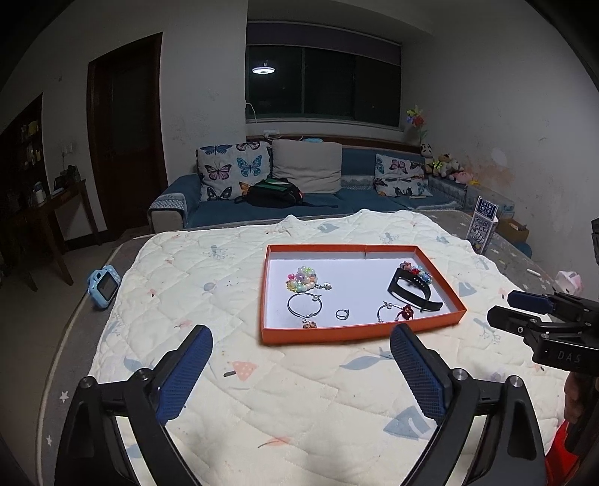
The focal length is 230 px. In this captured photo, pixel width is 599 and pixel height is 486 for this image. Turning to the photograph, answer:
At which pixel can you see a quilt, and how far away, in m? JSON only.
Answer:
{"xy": [262, 393], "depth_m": 0.213}

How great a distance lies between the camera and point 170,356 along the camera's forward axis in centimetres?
7.5

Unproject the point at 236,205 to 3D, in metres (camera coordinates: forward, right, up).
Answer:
(1.594, -0.468, 0.400)

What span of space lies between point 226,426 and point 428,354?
205 mm

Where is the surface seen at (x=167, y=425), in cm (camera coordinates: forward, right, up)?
(16.3, -13.8, -17.3)

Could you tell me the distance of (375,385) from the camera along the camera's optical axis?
0.219 metres

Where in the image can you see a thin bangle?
(304, 305)

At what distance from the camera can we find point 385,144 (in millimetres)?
2250

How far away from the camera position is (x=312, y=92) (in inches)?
87.95

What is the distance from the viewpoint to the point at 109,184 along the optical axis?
64.44 inches

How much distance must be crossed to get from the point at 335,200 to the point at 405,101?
84.36 inches

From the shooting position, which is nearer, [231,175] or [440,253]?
[440,253]

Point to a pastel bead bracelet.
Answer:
(301, 279)

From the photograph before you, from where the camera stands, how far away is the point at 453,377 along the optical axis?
6.0 centimetres

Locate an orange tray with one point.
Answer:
[270,284]

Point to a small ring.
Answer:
(341,314)

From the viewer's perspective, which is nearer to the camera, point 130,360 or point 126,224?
point 130,360

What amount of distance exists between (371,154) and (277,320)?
2126 mm

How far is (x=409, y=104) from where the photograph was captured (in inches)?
89.47

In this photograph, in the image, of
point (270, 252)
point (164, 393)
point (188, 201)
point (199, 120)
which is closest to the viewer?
point (164, 393)

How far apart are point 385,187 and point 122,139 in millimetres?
2584

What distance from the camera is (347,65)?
6.824 feet
